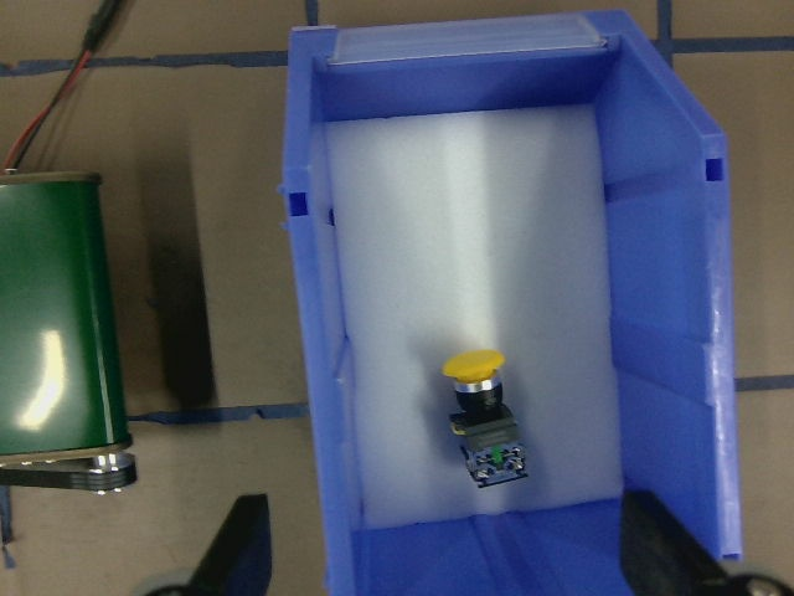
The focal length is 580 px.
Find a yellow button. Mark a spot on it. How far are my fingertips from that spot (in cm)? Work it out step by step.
Where the fingertips would meet: at (441, 505), depth ≈ 16.0 cm
Yellow button: at (469, 366), depth ≈ 35.6 cm
Ahead = object depth - fingertip depth = 35.6 - 16.0 = 19.6 cm
Right of the fingertips ≈ 3.1 cm
Down from the fingertips ≈ -1.5 cm
Total distance = sqrt(ahead^2 + right^2 + down^2) = sqrt(19.6^2 + 3.1^2 + (-1.5)^2) = 19.9 cm
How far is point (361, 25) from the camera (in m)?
0.39
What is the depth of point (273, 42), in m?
0.39
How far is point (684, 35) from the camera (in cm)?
39.7
